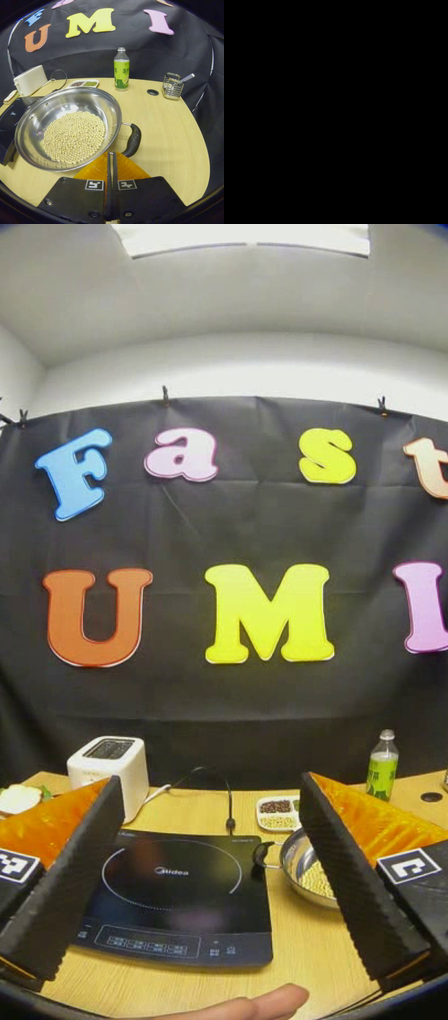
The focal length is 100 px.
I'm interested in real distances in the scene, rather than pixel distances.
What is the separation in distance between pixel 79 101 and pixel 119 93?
187 millimetres

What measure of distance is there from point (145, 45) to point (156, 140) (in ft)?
2.04

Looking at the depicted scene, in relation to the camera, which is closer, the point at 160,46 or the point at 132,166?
the point at 132,166

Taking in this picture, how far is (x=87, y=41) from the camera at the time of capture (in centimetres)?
49.3

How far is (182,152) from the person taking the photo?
0.19m

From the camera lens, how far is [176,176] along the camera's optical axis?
0.457 feet

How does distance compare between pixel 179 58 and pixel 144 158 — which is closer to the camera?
pixel 144 158

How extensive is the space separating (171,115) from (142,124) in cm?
11.8

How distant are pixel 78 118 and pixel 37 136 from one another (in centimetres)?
14.2

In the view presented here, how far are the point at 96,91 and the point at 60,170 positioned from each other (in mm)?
248

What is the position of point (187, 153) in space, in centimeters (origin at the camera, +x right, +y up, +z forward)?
(19.4, -11.9, 18.0)

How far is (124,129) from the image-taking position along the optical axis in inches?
10.29

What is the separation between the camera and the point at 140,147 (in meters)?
0.21

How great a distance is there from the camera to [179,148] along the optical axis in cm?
19.8

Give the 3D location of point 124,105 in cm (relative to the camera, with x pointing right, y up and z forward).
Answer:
(4.3, 2.6, 35.0)

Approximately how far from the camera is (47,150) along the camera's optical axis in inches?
7.73

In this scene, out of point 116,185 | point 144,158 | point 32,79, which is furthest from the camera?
point 32,79

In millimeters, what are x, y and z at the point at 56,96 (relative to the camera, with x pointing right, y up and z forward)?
(-184, 58, 290)

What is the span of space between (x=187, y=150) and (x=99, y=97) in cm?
30.2

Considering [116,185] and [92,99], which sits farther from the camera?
[92,99]

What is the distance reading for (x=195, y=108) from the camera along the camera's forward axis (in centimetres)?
70.3

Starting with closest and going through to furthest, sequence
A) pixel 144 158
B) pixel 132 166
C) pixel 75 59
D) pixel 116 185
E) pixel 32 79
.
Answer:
1. pixel 116 185
2. pixel 132 166
3. pixel 144 158
4. pixel 32 79
5. pixel 75 59

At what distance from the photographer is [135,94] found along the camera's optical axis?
410 millimetres
